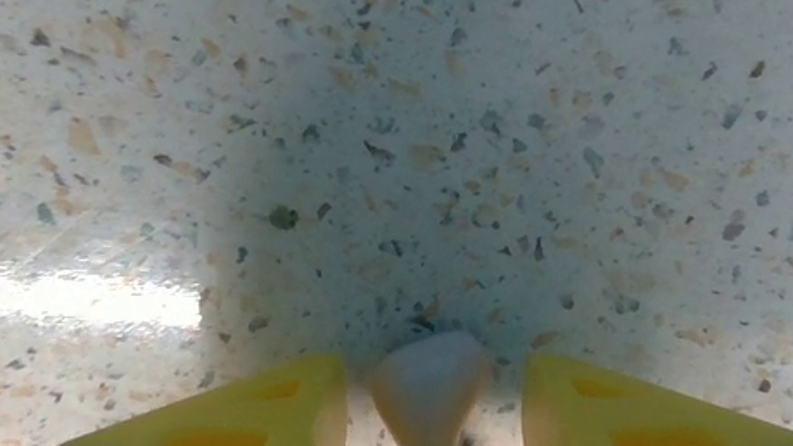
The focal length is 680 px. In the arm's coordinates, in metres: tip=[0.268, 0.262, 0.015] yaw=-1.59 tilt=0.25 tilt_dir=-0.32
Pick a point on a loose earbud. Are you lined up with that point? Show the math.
Loose earbud: at (431, 400)
Spot straight below the gripper: (434, 387)
Offset right in the image ≈ -0.001 m
Offset up in the image ≈ 0.000 m
Image right, in the arm's axes = (cos(yaw), sin(yaw)) = (cos(-1.59), sin(-1.59)) = (-0.019, -1.000)
Image up, in the arm's axes = (-sin(yaw), cos(yaw)) = (1.000, -0.019)
Move = offset right × image right + offset up × image up = -0.001 × (-0.019, -1.000) + 0.000 × (1.000, -0.019) = (0.000, 0.001) m
New position = tip + move = (0.268, 0.262) + (0.000, 0.001) = (0.268, 0.263) m
Distance to move = √(0.000² + 0.001²) = 0.001 m
Lined up (within 0.02 m)? 0.001 < 0.02, so yes
